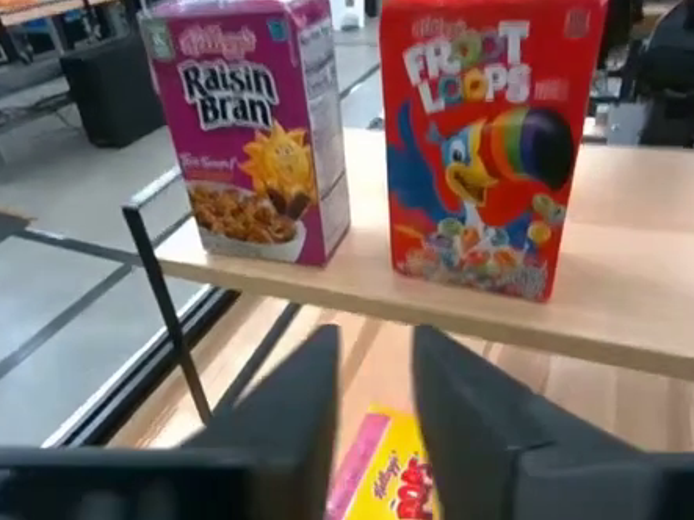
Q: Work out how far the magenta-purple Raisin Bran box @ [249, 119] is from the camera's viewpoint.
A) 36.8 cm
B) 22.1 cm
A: B)
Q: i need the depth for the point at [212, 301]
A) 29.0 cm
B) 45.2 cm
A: B)
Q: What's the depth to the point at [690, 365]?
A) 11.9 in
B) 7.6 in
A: B)
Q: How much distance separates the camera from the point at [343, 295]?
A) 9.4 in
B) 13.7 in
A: A)
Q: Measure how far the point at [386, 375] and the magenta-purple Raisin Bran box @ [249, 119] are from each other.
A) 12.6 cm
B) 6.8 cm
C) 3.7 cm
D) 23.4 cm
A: D)
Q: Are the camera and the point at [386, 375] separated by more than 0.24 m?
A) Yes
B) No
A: A)
